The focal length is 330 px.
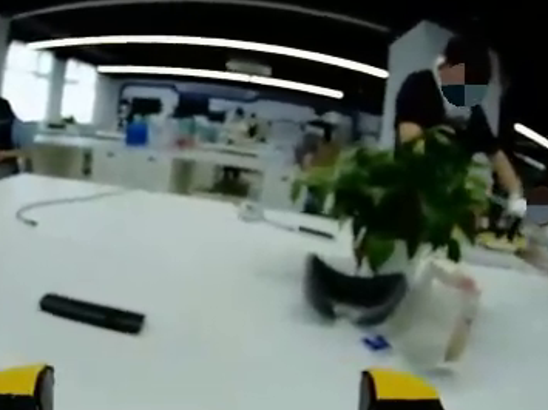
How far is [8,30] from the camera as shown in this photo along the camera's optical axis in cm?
282.9

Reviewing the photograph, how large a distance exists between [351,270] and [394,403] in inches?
26.74

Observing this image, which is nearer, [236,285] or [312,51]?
[236,285]

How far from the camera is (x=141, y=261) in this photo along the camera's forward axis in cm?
57.3

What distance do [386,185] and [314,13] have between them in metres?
3.440

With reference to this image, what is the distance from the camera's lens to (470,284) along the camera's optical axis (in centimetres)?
38.1

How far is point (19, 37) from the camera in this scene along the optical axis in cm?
328.6

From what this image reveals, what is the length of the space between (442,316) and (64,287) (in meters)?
0.557

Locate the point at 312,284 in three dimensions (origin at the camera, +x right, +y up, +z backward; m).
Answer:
(0.064, -0.126, -0.512)

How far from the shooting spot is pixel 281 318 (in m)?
0.486

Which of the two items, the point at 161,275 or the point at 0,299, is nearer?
the point at 0,299

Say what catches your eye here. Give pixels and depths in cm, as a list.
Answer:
- remote control (93, 313): 35.8 cm

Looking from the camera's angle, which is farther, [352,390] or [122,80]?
[122,80]

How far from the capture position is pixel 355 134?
212.38 inches

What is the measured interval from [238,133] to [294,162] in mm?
2149

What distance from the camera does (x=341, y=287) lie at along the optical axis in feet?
1.782

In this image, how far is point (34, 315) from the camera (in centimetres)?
32.8

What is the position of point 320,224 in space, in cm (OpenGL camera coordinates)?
(15.9, -6.5, -110.8)
